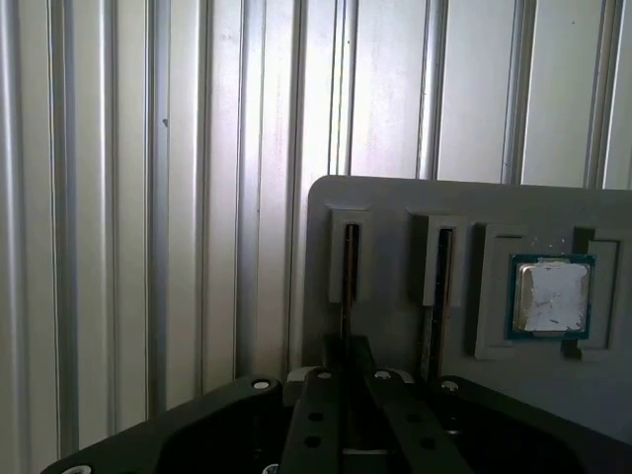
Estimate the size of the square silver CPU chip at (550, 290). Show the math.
True size: about 3.5 cm
Endpoints: (550, 256), (550, 337)
Size in pixels = 337 - 256 = 81 px
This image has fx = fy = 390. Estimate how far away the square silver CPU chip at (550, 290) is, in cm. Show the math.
Distance = focal length * true size / size in pixels = 390 * 3.5 / 81 = 16.9 cm
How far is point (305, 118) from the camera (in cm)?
16.9
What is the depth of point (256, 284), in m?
0.175
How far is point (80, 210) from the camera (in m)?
0.168
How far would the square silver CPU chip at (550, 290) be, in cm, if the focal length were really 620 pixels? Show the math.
Distance = focal length * true size / size in pixels = 620 * 3.5 / 81 = 26.8 cm
